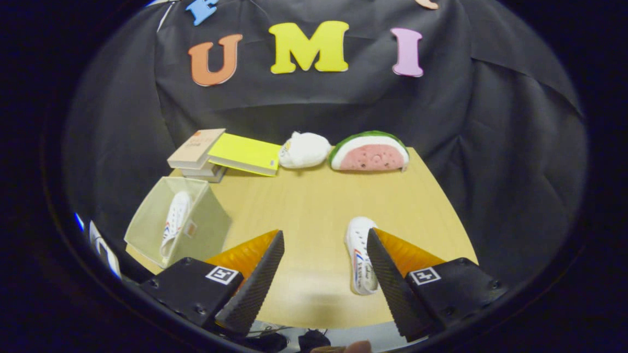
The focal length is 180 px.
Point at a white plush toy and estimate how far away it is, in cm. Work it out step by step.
Position in the image: (305, 149)
Opposite edges: (280, 150), (330, 150)
Apparent span = 330 - 280 = 50 px
Physical span: about 18.0 cm
Distance = focal length * physical span / apparent span = 180 * 18.0 / 50 = 64.8 cm
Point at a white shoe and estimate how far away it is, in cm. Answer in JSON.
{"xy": [366, 285], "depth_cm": 22.6}
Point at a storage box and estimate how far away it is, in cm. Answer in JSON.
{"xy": [200, 238], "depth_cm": 27.4}
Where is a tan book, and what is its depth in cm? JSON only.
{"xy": [188, 157], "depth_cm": 48.3}
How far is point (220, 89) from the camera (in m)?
0.704
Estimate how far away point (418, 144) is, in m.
0.920
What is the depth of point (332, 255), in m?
0.344
